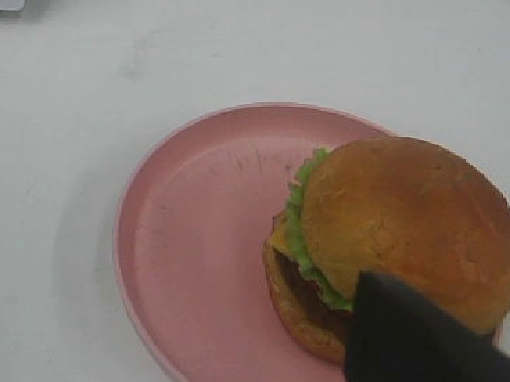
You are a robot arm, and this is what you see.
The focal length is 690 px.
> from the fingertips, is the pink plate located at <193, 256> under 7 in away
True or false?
false
